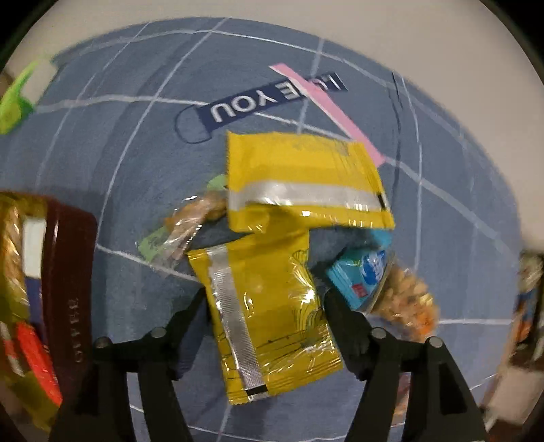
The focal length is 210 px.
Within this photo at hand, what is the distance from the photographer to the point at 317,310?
0.110 meters

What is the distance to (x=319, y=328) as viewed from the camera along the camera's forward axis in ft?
0.354

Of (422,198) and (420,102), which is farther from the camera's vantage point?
(420,102)

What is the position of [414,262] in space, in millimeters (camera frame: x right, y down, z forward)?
(126, 24, 146)

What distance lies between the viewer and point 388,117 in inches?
6.35

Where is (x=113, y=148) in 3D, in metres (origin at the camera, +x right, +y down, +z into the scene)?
(-0.123, -0.069, 0.122)

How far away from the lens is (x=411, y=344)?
66 millimetres

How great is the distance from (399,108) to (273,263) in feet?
0.720

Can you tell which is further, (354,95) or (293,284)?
(354,95)

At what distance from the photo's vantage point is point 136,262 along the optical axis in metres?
0.117

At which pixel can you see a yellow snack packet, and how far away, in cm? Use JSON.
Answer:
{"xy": [269, 306], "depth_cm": 10.8}

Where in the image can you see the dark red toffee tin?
(65,286)

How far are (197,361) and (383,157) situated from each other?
214mm

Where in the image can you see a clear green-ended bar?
(184,224)

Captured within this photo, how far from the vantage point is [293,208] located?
11.2 cm

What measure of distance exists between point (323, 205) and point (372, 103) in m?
0.145

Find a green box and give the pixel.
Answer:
(17, 99)

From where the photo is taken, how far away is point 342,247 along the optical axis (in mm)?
137

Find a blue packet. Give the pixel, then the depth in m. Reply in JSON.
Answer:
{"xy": [360, 275], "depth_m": 0.116}

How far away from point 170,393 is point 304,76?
0.234 m

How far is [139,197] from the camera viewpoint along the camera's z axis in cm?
12.2

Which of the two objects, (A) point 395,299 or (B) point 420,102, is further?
(B) point 420,102
